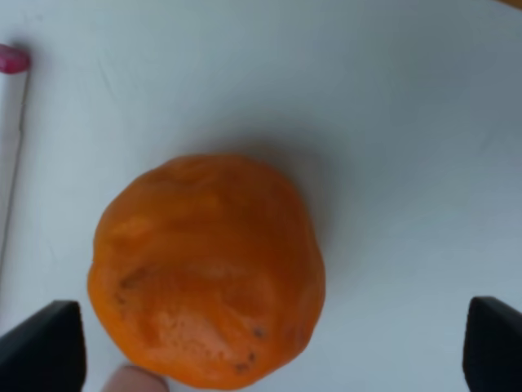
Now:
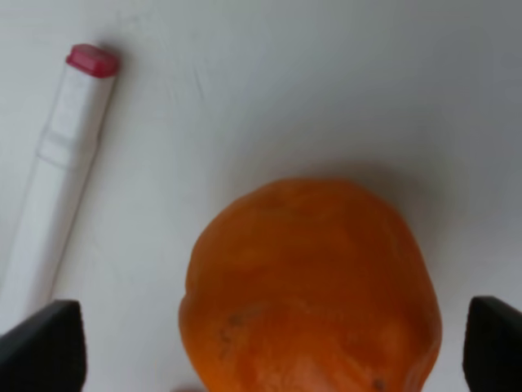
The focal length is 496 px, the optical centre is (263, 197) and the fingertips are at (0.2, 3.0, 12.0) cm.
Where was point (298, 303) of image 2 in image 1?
[181, 264]
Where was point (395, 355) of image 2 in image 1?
[272, 305]
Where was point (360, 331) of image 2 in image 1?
[236, 285]
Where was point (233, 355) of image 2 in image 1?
[132, 315]
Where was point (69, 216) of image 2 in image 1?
[2, 204]
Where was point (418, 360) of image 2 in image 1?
[296, 309]
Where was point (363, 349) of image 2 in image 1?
[242, 301]
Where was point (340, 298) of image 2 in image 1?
[218, 256]
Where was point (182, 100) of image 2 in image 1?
[92, 90]
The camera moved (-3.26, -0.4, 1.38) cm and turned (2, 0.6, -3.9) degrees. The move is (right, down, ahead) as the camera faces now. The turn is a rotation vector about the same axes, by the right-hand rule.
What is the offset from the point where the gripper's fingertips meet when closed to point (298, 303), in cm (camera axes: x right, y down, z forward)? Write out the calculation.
In image 1: (181, 264)
Lens distortion: small
Without the rotation = (181, 264) rotated by (-2, -0.6, 3.9) degrees = (170, 276)
Disparity in x = 170 - 298 = -128 px
Pixels from centre = 170 - 263 = -93 px
Depth = (focal length * move right - pixels from centre * move ahead) / disparity = (496 * (-3.26) - (-93) * 1.38) / (-128) = (-1616.96 - (-128.34)) / (-128) = -1488.62 / (-128) = 11.6 cm
Right of the camera = (x - centre x) * depth / focal length = (298 - 263) * 11.6 / 496 = 0.8 cm
Down from the camera = (y - centre y) * depth / focal length = (303 - 197) * 11.6 / 496 = 2.5 cm
Offset = (right, down, depth) - fingertips = (0.8, 2.5, 11.6) - (0.2, 3.0, 12.0) = (0.6, -0.5, -0.4) cm
Between the fingers? yes
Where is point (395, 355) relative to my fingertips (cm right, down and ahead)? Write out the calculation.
In image 1: (272, 305)
Lens distortion: small
Without the rotation = (272, 305) rotated by (-2, -0.6, 3.9) degrees = (259, 323)
Disparity in x = 259 - 395 = -136 px
Pixels from centre = 259 - 263 = -4 px
Depth = (focal length * move right - pixels from centre * move ahead) / disparity = (496 * (-3.26) - (-4) * 1.38) / (-136) = (-1616.96 - (-5.52)) / (-136) = -1611.44 / (-136) = 11.8 cm
Right of the camera = (x - centre x) * depth / focal length = (395 - 263) * 11.8 / 496 = 3.1 cm
Down from the camera = (y - centre y) * depth / focal length = (355 - 197) * 11.8 / 496 = 3.8 cm
Offset = (right, down, depth) - fingertips = (3.1, 3.8, 11.8) - (0.2, 3.0, 12.0) = (2.9, 0.8, -0.2) cm
Between the fingers? maybe
